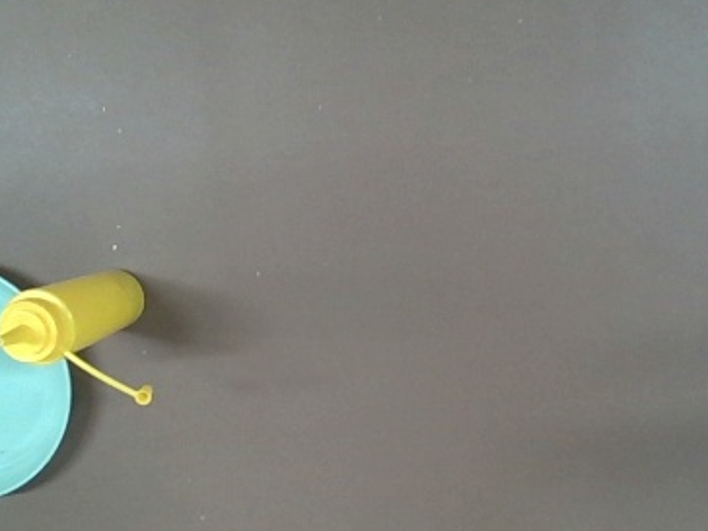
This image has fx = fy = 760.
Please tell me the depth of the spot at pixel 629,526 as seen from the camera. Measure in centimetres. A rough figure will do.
60 cm
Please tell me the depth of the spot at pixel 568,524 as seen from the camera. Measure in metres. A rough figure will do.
0.60 m
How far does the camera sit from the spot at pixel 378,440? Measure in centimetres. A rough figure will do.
60 cm
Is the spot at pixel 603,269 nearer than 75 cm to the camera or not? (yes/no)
yes
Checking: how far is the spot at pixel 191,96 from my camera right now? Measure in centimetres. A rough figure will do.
59 cm
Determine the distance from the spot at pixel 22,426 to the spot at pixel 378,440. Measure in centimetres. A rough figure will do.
29 cm
